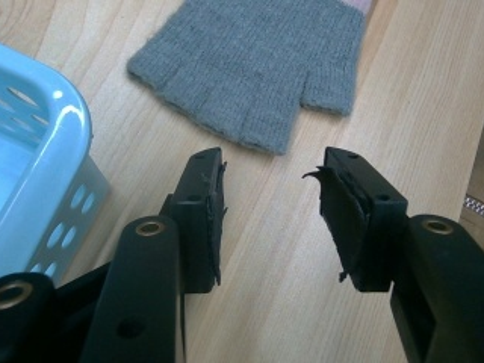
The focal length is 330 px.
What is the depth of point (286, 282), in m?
0.161
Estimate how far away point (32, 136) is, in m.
0.129
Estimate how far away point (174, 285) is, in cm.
5.9
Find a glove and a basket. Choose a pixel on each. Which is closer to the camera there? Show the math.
Glove: pixel (242, 59), depth ≈ 18.5 cm
Basket: pixel (20, 186), depth ≈ 7.2 cm
Comparison: 7.2 < 18.5
Closer to the camera: basket
